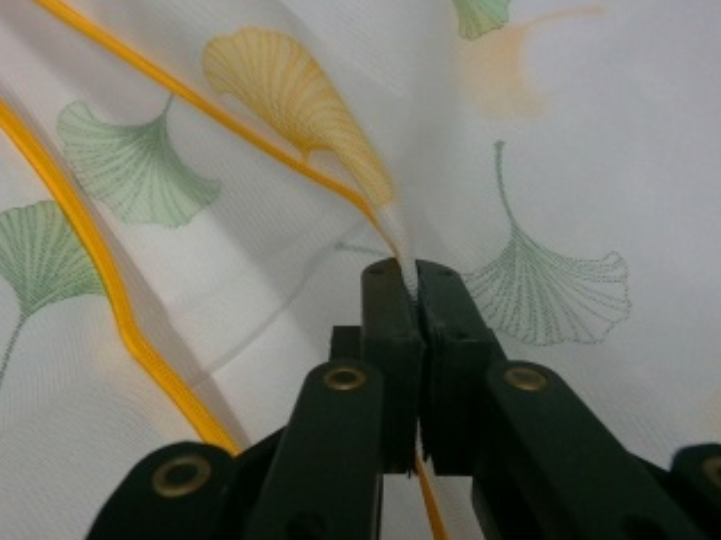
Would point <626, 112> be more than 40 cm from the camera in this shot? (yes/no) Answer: No
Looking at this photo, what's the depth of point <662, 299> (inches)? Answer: The distance between the lens and point <662, 299> is 6.0 in.
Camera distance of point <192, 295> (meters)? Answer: From where the picture was taken, point <192, 295> is about 0.141 m away.
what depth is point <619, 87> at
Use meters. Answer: The distance between the lens and point <619, 87> is 0.172 m.
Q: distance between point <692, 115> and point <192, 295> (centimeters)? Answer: The Euclidean distance from point <692, 115> to point <192, 295> measures 17.4 cm.
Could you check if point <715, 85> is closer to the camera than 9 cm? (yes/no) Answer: No
